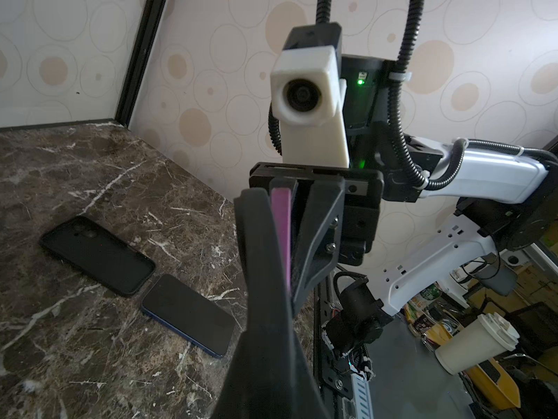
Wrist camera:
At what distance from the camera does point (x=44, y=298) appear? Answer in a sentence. The estimated depth of point (x=44, y=298) from the camera is 27.1 centimetres.
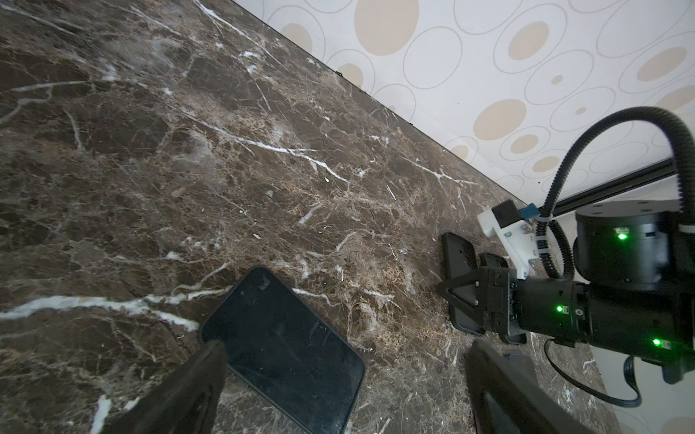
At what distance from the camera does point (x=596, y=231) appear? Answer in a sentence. The estimated depth of point (x=596, y=231) from the camera is 20.7 centimetres.
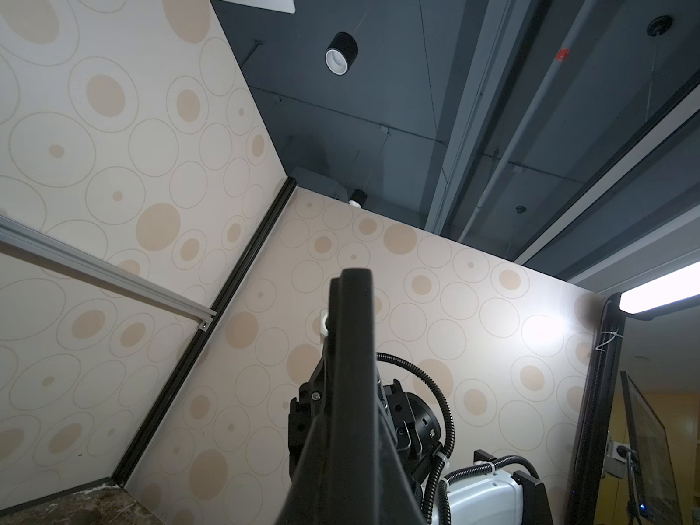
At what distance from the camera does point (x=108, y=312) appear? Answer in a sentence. The estimated depth of point (x=108, y=312) from the camera is 60.6 centimetres.
